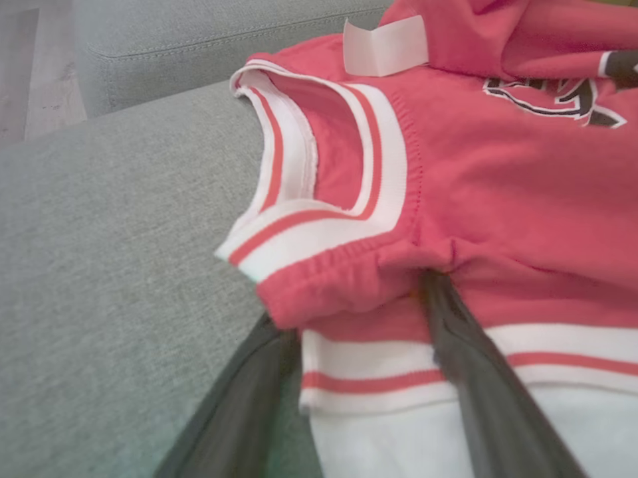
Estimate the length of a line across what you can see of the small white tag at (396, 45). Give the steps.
Real size ≈ 4.9 cm
Endpoints: (343, 50), (427, 43)
Apparent size = sqrt((427 - 343)^2 + (50 - 43)^2) = 84 px
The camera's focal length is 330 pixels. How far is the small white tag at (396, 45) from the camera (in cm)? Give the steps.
Distance from the camera = focal length * real size / apparent size = 330 * 4.9 / 84 = 19.3 cm
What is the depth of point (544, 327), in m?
0.09
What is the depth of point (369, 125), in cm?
13.1
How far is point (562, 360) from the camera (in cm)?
8.6
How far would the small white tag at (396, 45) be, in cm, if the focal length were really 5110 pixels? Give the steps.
Distance from the camera = focal length * real size / apparent size = 5110 * 4.9 / 84 = 298.1 cm
